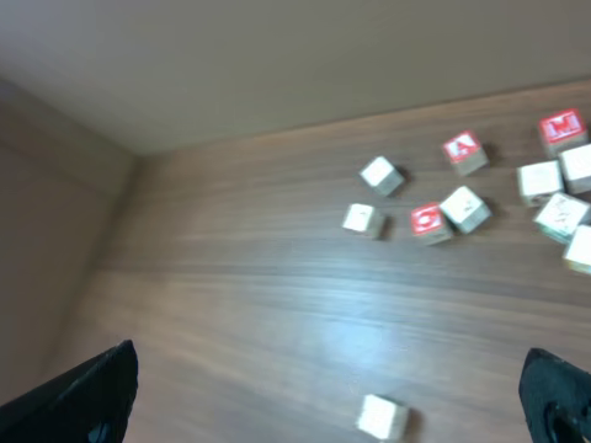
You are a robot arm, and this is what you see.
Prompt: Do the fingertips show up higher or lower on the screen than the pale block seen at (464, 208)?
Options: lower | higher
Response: lower

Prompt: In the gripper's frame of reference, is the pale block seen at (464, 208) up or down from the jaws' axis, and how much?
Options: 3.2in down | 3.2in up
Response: 3.2in down

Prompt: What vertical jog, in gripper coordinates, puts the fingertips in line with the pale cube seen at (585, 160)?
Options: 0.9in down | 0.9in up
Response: 0.9in down

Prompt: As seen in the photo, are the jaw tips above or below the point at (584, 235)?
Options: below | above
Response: below

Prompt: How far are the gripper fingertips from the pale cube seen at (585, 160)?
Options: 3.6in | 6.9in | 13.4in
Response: 13.4in

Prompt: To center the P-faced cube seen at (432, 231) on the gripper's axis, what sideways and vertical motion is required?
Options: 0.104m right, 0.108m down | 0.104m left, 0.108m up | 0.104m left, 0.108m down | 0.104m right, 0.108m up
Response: 0.104m right, 0.108m down

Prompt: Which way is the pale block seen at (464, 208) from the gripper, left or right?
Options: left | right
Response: right

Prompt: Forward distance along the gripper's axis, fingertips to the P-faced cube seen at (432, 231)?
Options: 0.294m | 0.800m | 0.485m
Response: 0.294m

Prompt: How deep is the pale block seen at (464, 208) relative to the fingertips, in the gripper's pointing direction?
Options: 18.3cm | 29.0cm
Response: 29.0cm

